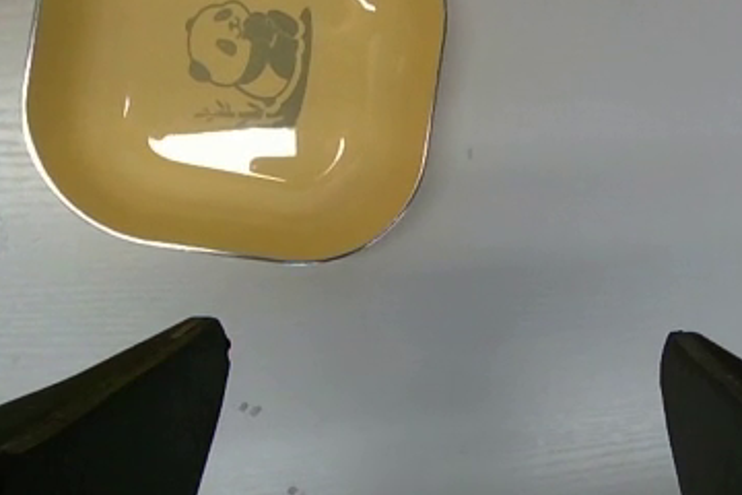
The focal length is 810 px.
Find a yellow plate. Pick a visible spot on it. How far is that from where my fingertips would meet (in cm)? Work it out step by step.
Where the fingertips would meet: pixel (438, 341), depth ~ 14.9 cm
Yellow plate: pixel (240, 25), depth ~ 32.0 cm
Forward = object depth - fingertip depth = 32.0 - 14.9 = 17.1 cm
Right of the fingertips ~ -8.6 cm
Down from the fingertips ~ -10.6 cm
Straight-line distance = sqrt(forward**2 + right**2 + down**2) = sqrt(17.1**2 + (-8.6)**2 + (-10.6)**2) = 21.9 cm
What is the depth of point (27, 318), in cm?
31.2
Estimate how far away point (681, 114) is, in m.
0.37
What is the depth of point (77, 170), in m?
0.29
